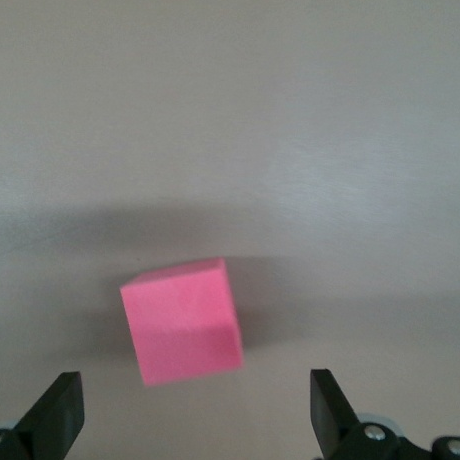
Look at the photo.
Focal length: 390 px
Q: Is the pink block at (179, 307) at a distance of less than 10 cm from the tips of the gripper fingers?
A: yep
